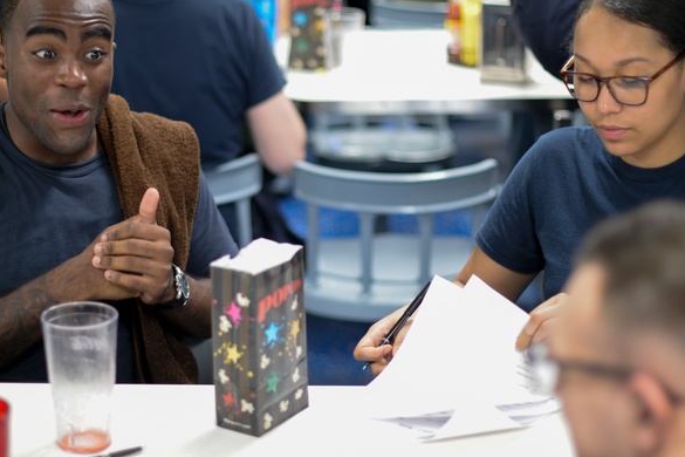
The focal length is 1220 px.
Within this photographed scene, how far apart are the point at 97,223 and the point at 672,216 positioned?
1.36 m

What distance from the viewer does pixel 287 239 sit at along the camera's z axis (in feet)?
11.9

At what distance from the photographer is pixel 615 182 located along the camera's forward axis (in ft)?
7.06

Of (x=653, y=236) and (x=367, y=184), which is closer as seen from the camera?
(x=653, y=236)

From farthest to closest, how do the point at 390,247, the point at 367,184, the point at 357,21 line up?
the point at 357,21 → the point at 390,247 → the point at 367,184

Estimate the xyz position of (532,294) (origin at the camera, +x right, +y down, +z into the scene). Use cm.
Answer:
(67, 23, 435)

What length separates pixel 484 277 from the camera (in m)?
2.28

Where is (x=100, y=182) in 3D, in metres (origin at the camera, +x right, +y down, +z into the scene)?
(-0.44, -0.08, 2.19)

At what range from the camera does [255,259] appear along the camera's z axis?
165 cm

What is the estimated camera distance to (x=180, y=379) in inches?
85.5

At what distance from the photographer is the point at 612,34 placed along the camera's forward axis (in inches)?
81.8

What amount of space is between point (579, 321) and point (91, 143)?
4.53 feet

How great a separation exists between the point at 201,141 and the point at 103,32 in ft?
3.92

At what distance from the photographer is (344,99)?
3.68 meters

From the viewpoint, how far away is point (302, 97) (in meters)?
3.71

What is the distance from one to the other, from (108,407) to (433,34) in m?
3.27

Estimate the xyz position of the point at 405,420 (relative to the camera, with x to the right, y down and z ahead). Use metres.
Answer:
(0.09, 0.26, 1.69)

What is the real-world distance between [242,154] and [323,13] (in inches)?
27.2

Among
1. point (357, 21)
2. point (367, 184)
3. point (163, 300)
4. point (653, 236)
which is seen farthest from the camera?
point (357, 21)

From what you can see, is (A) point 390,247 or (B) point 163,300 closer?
(B) point 163,300

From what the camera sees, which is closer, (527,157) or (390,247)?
(527,157)

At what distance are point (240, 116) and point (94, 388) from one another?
1.89 metres

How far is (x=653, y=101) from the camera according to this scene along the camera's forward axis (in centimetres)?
206
